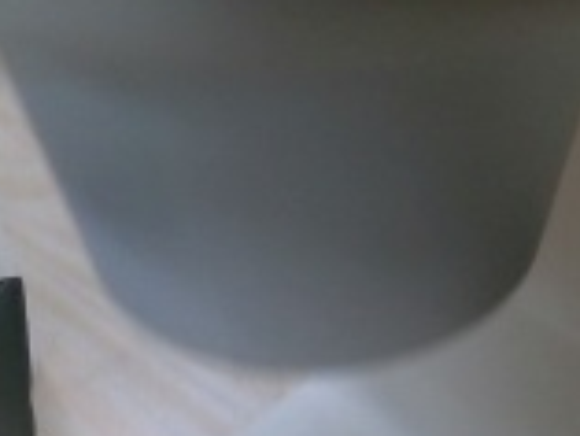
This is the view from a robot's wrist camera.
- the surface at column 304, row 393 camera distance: 21.4cm
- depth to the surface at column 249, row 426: 20.8cm
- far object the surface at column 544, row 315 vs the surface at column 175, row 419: the surface at column 175, row 419
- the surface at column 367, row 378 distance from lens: 20.7cm
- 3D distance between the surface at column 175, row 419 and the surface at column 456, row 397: 8.6cm
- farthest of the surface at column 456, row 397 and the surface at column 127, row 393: the surface at column 127, row 393
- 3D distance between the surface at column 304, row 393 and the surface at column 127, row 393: 5.6cm
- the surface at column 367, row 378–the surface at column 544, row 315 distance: 6.7cm
